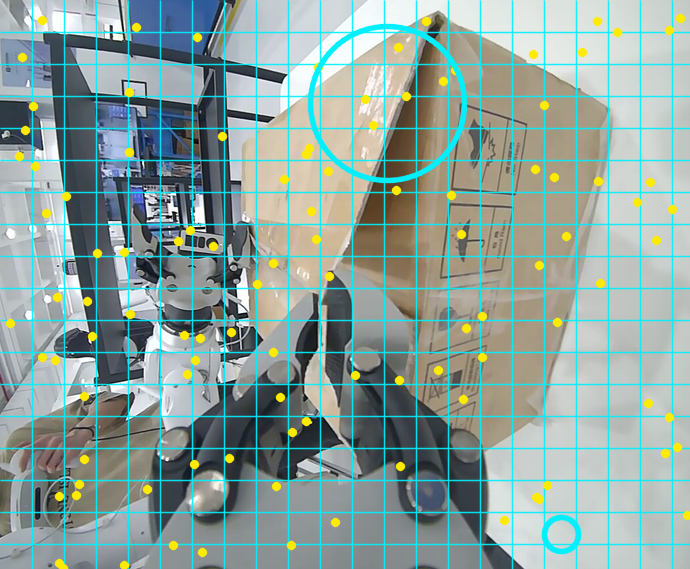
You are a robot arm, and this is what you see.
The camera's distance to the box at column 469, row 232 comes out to 13.7 centimeters.
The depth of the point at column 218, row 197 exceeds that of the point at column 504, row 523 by 48.7 centimeters.
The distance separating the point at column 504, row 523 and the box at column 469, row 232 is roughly 32.4 centimeters.
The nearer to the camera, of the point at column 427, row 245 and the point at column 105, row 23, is the point at column 427, row 245.
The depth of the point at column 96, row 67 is 219.2 centimeters.
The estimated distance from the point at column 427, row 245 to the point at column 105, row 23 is 531.7 centimeters.
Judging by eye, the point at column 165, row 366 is 41.1 centimeters from the camera.
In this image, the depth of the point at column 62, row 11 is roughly 298.4 centimeters.
